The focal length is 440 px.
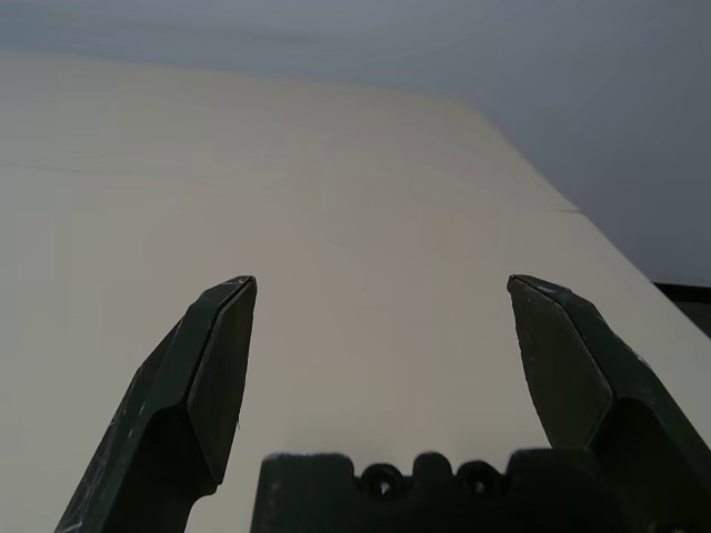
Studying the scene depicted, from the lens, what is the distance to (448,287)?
32.4 centimetres

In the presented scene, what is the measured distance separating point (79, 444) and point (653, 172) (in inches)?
52.31

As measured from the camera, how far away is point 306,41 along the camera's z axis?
30.66 inches

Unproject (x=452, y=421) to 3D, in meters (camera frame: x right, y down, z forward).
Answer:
(0.053, 0.079, 0.222)

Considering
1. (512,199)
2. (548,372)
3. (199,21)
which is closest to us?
(548,372)

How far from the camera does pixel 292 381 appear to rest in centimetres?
23.4

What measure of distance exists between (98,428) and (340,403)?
0.113 metres

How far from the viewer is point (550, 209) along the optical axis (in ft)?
1.536

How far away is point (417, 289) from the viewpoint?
31.8cm

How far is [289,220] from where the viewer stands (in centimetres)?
39.1

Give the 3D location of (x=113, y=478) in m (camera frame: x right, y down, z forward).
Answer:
(-0.035, 0.032, 0.065)

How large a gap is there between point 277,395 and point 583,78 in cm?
99.3

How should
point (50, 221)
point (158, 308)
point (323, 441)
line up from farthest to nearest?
point (50, 221) > point (158, 308) > point (323, 441)

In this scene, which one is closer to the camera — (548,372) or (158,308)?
(548,372)

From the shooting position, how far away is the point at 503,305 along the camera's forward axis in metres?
0.310

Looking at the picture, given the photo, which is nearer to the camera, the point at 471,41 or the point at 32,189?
the point at 32,189

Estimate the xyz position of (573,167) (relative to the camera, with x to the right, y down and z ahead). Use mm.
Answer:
(550, -240, 1066)

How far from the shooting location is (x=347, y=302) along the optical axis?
297 millimetres

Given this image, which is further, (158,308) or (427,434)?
(158,308)

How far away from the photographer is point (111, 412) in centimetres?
20.7

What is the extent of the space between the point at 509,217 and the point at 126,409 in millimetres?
423

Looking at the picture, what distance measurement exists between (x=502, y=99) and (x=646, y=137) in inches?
16.45

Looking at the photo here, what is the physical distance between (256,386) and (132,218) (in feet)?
0.720
